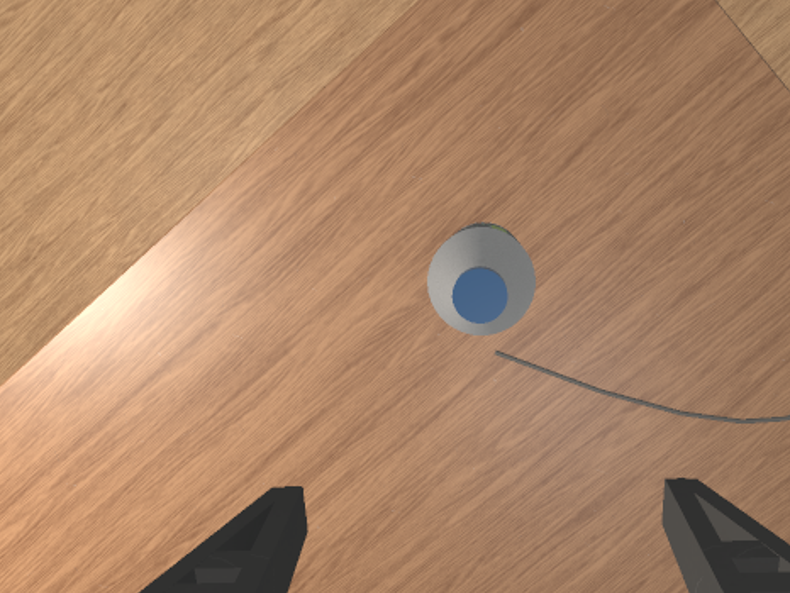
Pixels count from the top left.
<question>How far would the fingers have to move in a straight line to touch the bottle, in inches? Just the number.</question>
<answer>9.7</answer>
